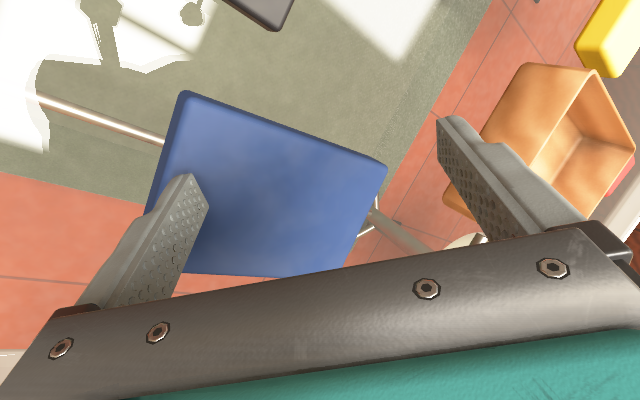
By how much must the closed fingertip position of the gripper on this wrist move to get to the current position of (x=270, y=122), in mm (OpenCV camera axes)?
(-23, -24, 22)

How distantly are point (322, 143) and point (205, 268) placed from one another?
3.66 inches

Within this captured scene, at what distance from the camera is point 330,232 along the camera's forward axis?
0.710ft

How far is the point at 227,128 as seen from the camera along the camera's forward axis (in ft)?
0.513

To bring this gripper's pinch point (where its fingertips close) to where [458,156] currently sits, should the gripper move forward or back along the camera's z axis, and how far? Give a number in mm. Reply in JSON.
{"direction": "back", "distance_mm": 32}

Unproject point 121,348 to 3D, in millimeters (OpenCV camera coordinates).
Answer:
(-37, 28, 63)

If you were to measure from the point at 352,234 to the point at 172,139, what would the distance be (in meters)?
0.126

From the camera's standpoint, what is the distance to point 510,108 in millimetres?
264

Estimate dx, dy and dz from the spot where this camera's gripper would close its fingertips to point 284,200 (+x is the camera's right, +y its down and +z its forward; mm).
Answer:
(-17, 16, 37)

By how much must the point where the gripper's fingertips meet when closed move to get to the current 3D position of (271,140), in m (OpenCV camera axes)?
(-0.022, -0.014, 0.018)

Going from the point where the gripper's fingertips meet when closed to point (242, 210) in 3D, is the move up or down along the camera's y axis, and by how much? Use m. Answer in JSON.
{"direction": "down", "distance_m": 0.021}

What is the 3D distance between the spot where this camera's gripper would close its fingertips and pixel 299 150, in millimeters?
31

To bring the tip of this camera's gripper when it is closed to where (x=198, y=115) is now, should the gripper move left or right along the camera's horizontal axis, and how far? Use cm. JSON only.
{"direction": "left", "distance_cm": 5.0}

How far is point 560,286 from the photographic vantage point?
5.3 centimetres

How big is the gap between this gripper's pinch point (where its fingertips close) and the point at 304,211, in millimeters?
52

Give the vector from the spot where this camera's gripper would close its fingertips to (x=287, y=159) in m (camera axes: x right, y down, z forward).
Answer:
(-0.014, -0.006, 0.027)

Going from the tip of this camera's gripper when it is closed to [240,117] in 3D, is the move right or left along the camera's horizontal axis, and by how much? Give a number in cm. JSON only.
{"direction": "left", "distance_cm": 3.4}

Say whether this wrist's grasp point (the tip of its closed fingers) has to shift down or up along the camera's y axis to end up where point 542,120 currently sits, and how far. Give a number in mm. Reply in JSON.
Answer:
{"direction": "up", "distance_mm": 42}

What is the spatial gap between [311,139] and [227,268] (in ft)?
0.281

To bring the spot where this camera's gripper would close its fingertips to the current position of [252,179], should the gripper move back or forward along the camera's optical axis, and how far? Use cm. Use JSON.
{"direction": "forward", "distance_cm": 2.2}
